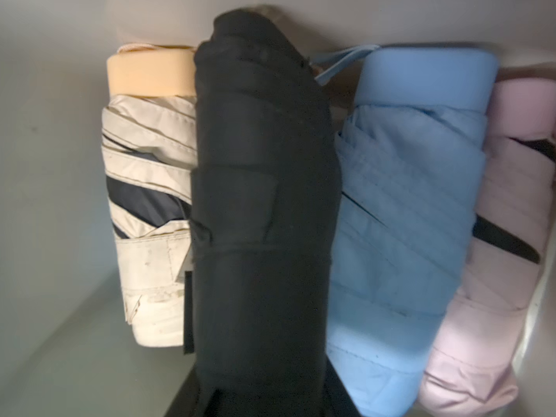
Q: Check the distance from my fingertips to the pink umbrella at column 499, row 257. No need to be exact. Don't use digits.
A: one hundred eleven millimetres
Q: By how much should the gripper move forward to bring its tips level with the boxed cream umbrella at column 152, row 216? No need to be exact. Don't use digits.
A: sixty-one millimetres
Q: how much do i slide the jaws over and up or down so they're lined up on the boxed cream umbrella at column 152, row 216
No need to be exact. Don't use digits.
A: left fifty-nine millimetres; up nineteen millimetres
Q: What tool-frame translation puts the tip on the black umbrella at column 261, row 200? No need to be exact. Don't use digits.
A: left zero millimetres; up sixty millimetres; back four millimetres
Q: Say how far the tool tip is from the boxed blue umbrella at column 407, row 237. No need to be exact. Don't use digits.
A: seventy-three millimetres
